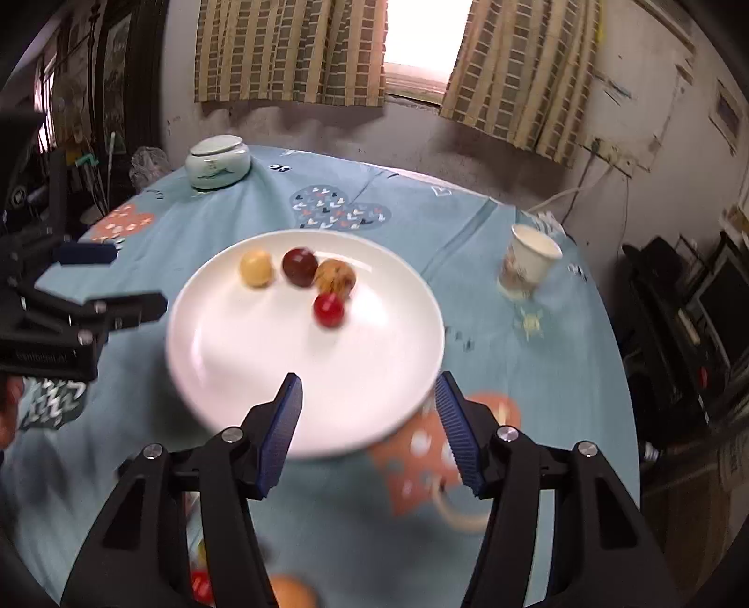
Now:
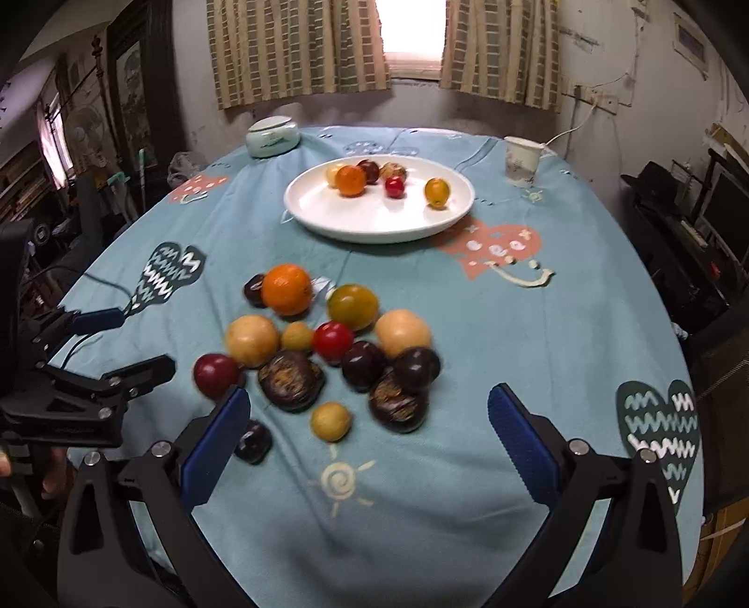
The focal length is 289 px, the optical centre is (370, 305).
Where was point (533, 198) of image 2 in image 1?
[528, 327]
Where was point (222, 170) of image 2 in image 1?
[152, 202]
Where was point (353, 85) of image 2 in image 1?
[339, 97]
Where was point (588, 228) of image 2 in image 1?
[588, 393]
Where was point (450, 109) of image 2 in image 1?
[446, 141]
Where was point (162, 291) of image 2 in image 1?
[53, 411]
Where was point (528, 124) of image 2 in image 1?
[533, 172]
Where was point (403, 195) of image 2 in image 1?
[340, 323]
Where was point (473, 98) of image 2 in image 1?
[476, 134]
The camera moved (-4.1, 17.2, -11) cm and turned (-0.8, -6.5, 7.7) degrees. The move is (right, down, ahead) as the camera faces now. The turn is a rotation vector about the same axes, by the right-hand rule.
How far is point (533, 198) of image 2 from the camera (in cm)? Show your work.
Match in image 1: (528, 327)
Lens distortion: too large to triangulate
Depth by eye: about 39.5 cm
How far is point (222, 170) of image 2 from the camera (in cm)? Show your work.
Match in image 1: (152, 202)
Lens distortion: too large to triangulate
Depth by eye: about 56.5 cm
